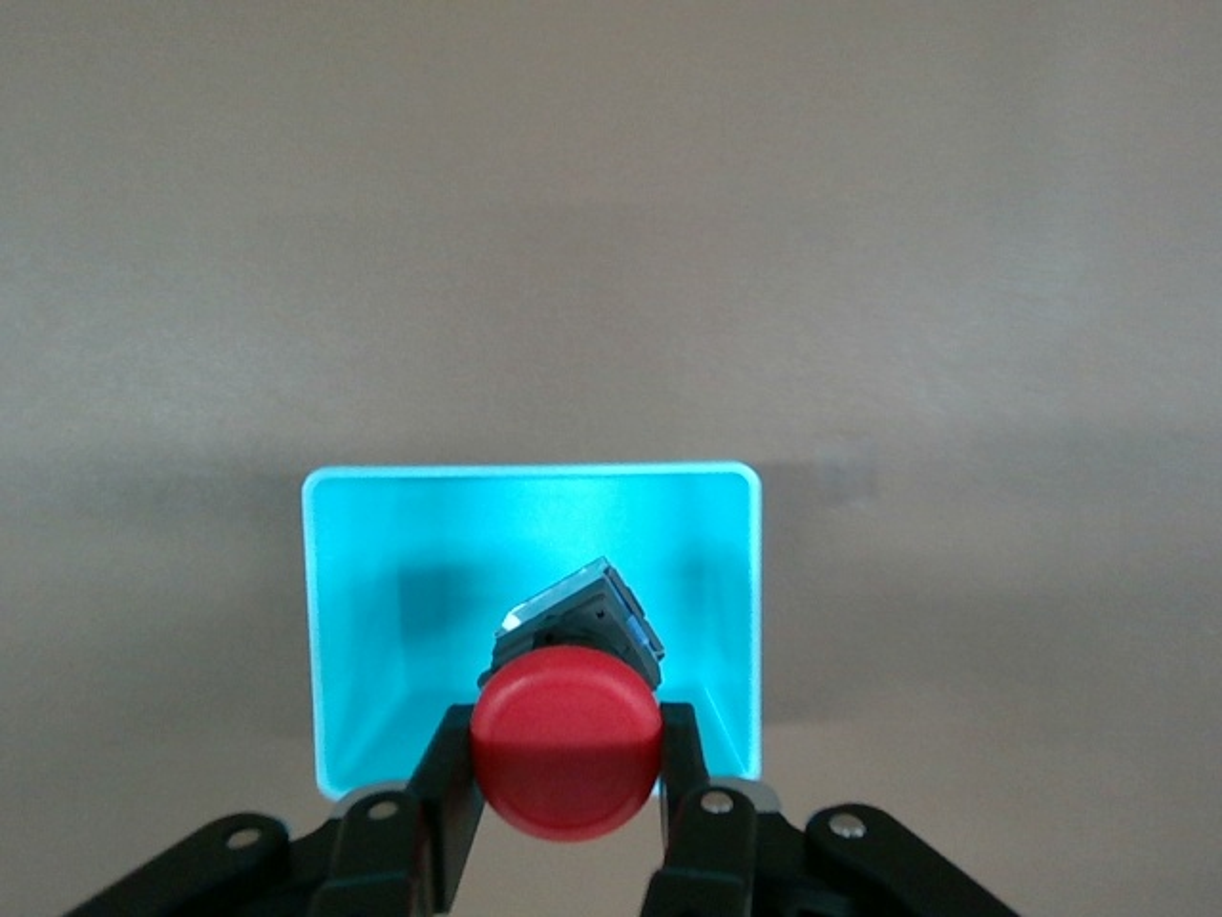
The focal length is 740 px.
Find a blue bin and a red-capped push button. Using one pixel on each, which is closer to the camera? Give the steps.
Blue bin: at (422, 554), depth ≈ 30.5 cm
Red-capped push button: at (566, 725), depth ≈ 14.5 cm
Depths: 14.5 < 30.5
Closer: red-capped push button
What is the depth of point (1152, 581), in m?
0.313
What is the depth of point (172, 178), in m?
0.292
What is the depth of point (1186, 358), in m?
0.306
